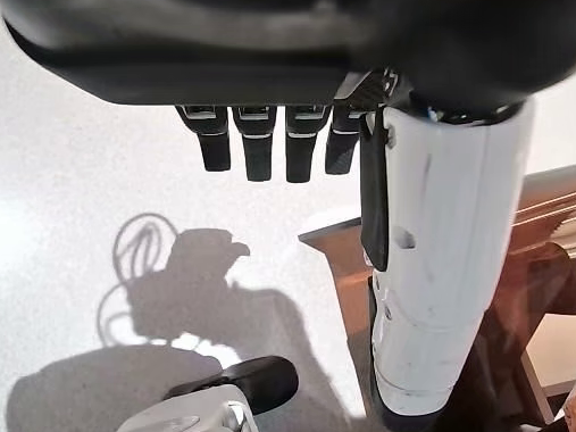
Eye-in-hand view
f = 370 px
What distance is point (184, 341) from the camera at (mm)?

about 498 mm

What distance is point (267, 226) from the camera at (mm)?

about 587 mm

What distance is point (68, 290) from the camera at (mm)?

about 480 mm

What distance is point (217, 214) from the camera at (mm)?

about 570 mm

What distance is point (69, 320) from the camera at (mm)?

about 469 mm

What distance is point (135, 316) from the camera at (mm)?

about 491 mm

